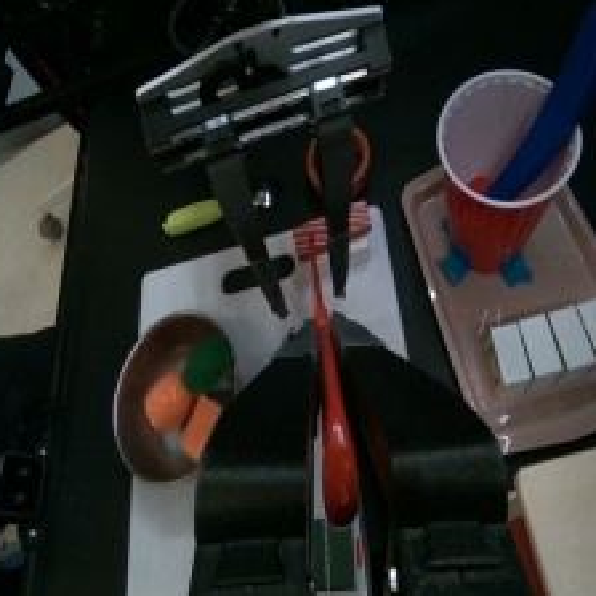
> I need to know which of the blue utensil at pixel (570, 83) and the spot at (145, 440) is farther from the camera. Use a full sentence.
Seen from the camera, of the blue utensil at pixel (570, 83) and the spot at (145, 440) the further one is the spot at (145, 440).
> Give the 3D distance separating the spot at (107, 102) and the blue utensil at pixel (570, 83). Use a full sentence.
The Euclidean distance from the spot at (107, 102) to the blue utensil at pixel (570, 83) measures 25.1 in.
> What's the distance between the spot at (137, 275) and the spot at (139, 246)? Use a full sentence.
A string stretched from the spot at (137, 275) to the spot at (139, 246) would measure 1.3 in.
